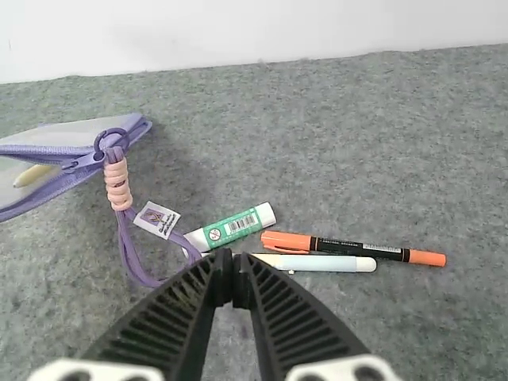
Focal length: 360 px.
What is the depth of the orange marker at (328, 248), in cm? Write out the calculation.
Actual size: about 13.1 cm
Opposite edges: (261, 240), (445, 262)
Size in pixels = sqrt((445 - 261)^2 + (262 - 240)^2) = 185 px
Distance = focal length * actual size / size in pixels = 360 * 13.1 / 185 = 25.5 cm
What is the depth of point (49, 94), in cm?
49.4
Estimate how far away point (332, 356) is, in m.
0.080
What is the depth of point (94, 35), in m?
0.466
